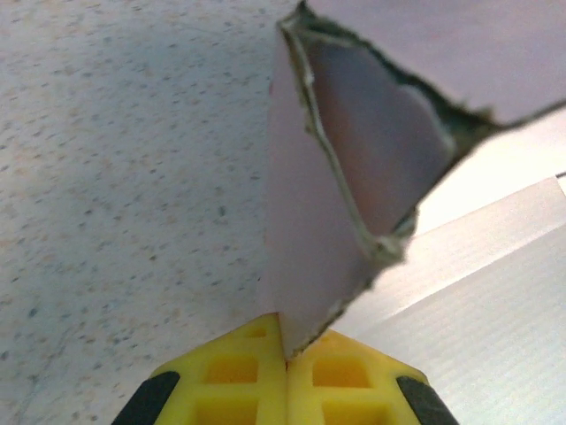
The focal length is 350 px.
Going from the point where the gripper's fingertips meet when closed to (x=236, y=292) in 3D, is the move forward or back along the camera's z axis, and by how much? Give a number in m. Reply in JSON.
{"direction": "forward", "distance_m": 0.079}

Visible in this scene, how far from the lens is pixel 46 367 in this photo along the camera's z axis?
145mm

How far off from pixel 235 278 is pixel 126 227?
0.195ft

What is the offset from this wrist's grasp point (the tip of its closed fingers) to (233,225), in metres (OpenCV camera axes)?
(-0.027, -0.027, 0.089)

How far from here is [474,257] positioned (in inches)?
6.93

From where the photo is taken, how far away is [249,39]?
21.9cm

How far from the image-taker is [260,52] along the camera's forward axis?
21.8 cm

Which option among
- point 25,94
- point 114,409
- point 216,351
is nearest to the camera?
point 216,351

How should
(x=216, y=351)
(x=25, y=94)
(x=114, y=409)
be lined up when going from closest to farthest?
(x=216, y=351) < (x=114, y=409) < (x=25, y=94)

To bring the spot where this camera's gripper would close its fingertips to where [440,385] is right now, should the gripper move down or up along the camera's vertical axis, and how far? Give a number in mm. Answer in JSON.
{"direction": "down", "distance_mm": 44}

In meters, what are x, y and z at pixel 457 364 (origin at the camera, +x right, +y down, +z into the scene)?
(0.080, 0.070, 0.157)

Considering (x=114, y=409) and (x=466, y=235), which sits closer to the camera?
(x=114, y=409)

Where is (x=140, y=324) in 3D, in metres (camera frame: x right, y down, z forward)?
(-0.066, 0.052, 0.158)

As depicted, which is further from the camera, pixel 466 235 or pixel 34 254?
pixel 466 235

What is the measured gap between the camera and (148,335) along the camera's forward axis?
0.516 feet

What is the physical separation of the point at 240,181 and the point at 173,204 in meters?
0.037

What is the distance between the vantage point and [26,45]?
7.21 inches

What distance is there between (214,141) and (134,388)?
5.02 inches

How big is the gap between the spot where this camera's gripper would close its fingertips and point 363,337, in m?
0.076

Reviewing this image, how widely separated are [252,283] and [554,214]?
17.3cm

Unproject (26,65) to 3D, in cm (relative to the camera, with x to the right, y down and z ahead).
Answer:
(-13.5, -7.7, 18.0)

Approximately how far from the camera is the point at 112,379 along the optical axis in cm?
14.9

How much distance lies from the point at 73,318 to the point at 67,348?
1.3 cm

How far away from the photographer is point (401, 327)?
0.522 ft

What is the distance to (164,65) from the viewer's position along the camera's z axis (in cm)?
19.9

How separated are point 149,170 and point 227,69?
0.080m

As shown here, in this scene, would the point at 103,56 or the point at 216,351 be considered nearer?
the point at 216,351
